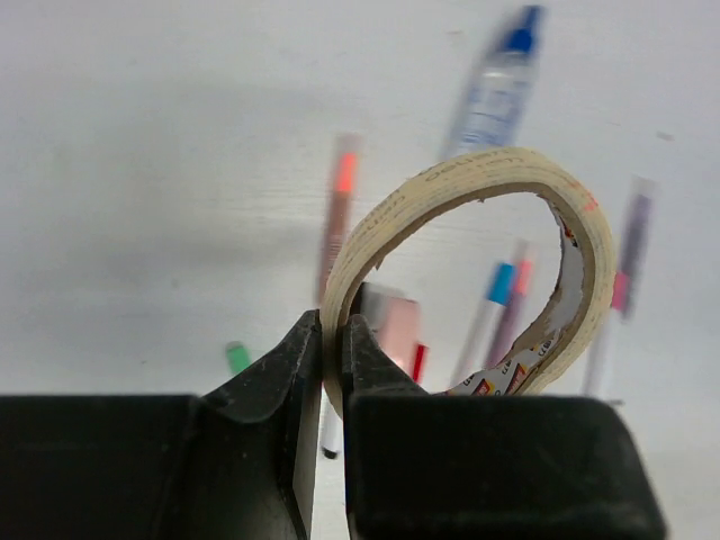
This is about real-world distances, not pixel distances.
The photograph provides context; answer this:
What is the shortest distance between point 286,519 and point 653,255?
406 millimetres

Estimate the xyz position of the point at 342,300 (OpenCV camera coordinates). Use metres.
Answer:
(-0.003, 0.008, 0.125)

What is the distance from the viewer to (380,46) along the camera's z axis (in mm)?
301

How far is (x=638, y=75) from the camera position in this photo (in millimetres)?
360

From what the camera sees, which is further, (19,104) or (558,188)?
(19,104)

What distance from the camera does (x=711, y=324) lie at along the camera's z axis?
396mm

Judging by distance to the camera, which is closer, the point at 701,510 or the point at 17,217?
the point at 17,217

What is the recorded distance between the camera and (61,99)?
253 millimetres

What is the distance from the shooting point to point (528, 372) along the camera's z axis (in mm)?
140

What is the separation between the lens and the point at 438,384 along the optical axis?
0.326m

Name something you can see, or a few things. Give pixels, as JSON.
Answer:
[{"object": "yellowish tape ring", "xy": [473, 186]}]

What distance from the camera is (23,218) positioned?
25.1 centimetres

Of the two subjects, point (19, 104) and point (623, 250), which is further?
point (623, 250)

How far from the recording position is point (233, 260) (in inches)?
11.15

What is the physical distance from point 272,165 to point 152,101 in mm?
80

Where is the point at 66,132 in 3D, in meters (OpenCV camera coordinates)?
(-0.166, -0.083, 0.255)
